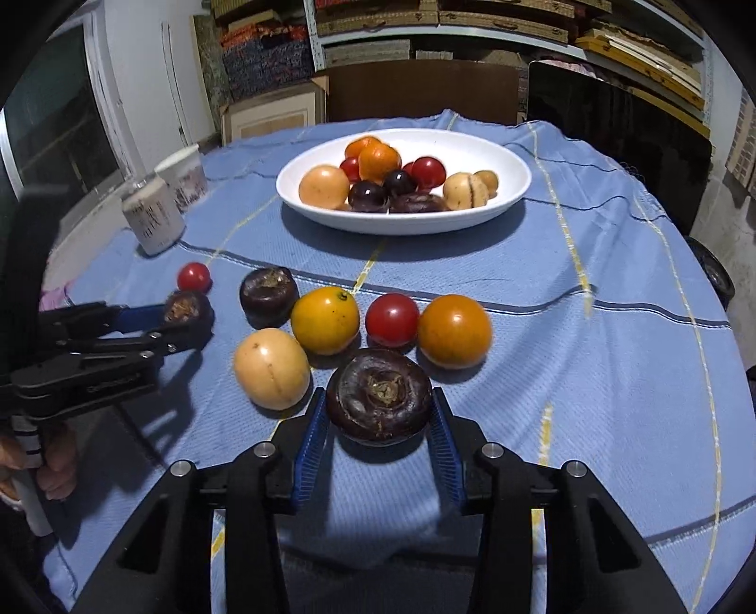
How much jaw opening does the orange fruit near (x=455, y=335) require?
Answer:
Probably around 3.7 cm.
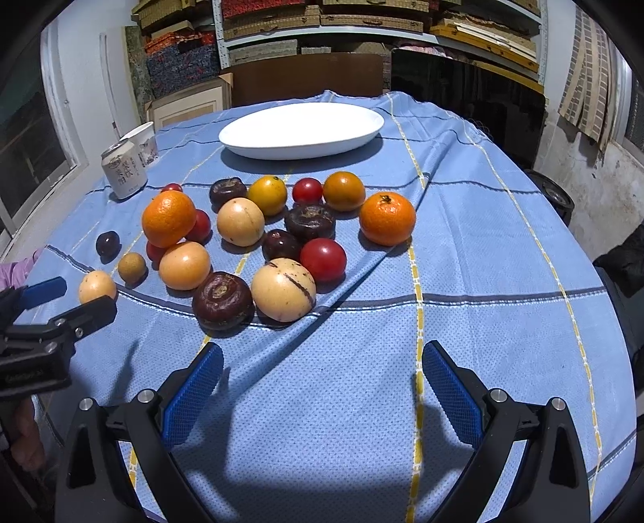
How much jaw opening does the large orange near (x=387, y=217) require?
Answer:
Probably around 4.2 cm.
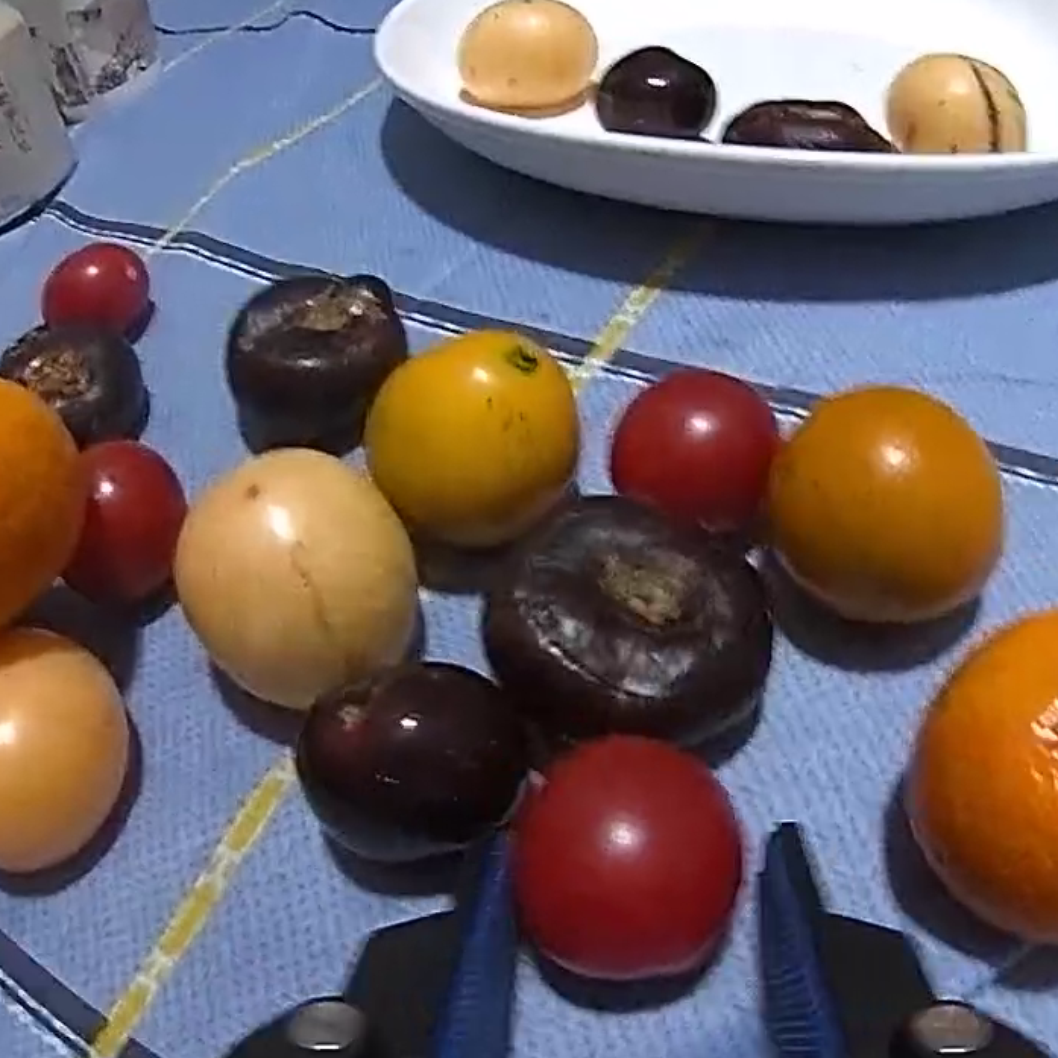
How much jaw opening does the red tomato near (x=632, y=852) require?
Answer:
Probably around 2.8 cm.
